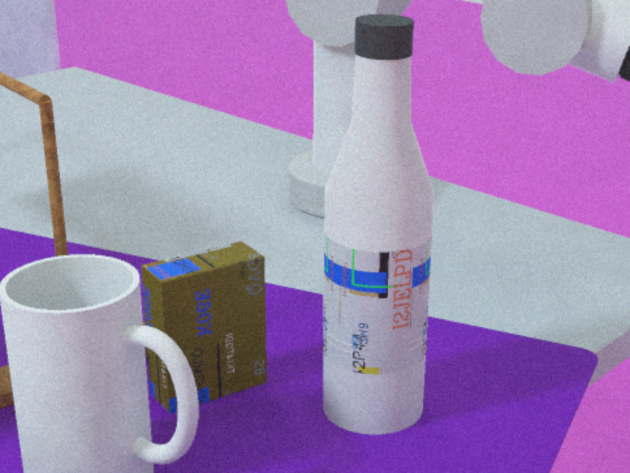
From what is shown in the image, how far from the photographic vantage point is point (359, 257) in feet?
1.860

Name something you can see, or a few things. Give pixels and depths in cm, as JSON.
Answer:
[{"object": "mug", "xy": [87, 382], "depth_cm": 51.7}, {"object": "bottle", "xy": [378, 244], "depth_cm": 56.2}, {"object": "box", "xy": [208, 319], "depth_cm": 62.1}]

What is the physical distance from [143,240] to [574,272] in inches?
13.57

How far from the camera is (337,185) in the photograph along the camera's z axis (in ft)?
1.857

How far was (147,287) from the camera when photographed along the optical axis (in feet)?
2.016

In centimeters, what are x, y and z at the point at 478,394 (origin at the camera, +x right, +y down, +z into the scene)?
(10.1, 9.7, 64.8)

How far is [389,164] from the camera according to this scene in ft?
1.815

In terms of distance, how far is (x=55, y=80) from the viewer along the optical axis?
131.7cm

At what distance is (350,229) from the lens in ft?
1.849

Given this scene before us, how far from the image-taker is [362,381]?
59.6 cm

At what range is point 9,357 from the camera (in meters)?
0.528

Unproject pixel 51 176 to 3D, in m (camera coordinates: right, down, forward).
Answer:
(-0.150, -0.034, 0.621)
